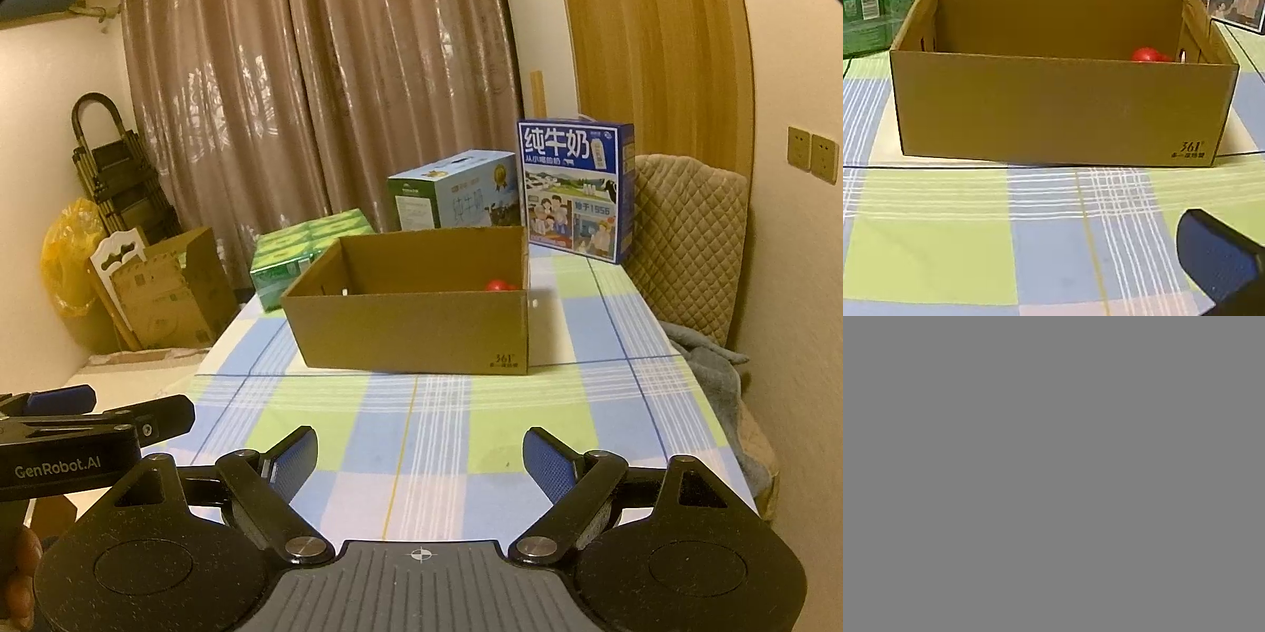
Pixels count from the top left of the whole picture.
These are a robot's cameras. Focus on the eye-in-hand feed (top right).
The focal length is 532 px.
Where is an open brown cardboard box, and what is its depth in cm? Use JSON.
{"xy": [1056, 116], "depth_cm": 51.3}
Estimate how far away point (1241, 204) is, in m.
0.491
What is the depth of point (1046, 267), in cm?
43.3
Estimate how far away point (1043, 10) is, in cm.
67.8
